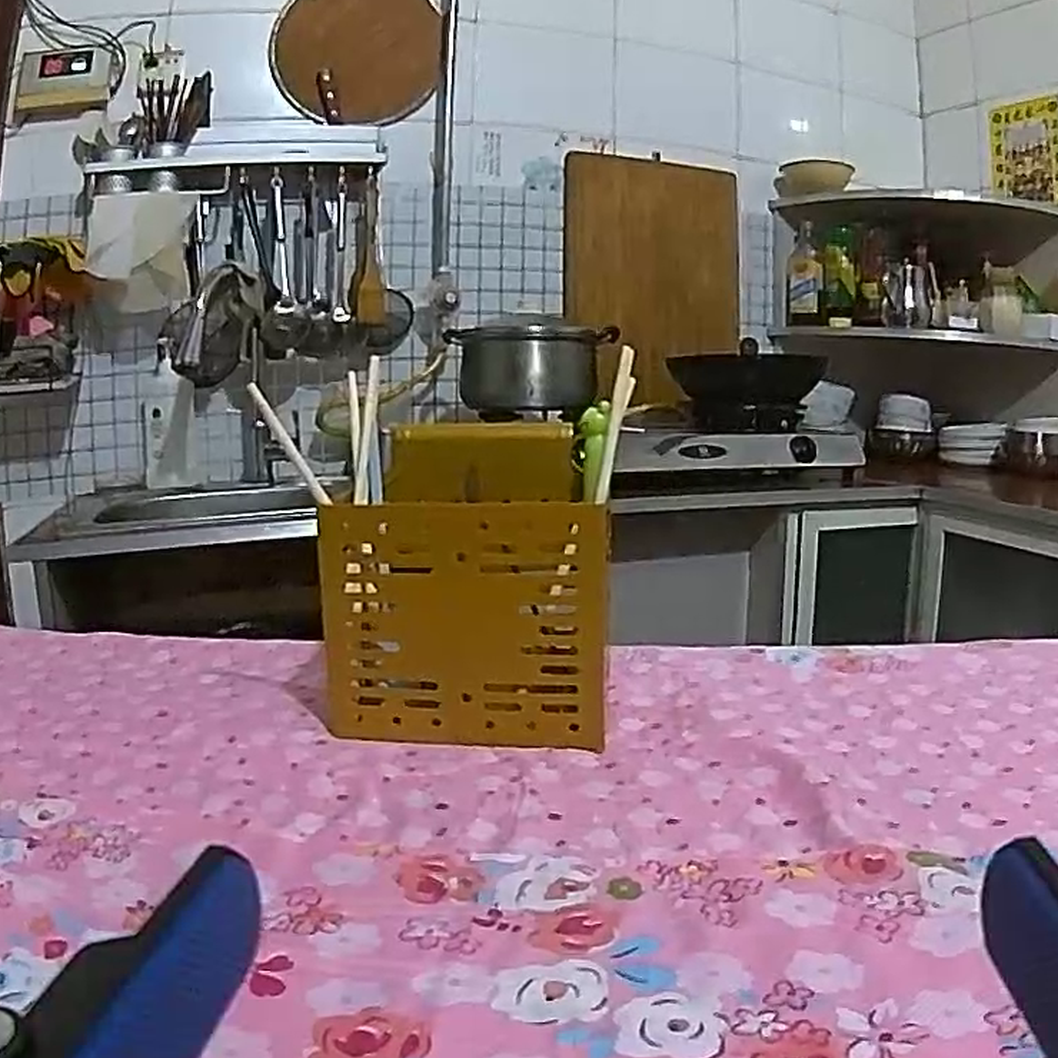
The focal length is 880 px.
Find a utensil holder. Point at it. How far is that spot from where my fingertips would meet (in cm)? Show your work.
Where the fingertips would meet: at (623, 832), depth ≈ 12.9 cm
Utensil holder: at (466, 614), depth ≈ 44.9 cm
Ahead = object depth − fingertip depth = 44.9 − 12.9 = 32.0 cm
Right of the fingertips ≈ -7.8 cm
Down from the fingertips ≈ -2.4 cm
Straight-line distance = √(ahead² + right² + down²) = √(32.0² + (-7.8)² + (-2.4)²) = 33.0 cm
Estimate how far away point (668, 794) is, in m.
0.405
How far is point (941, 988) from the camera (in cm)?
25.4
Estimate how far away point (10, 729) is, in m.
0.435
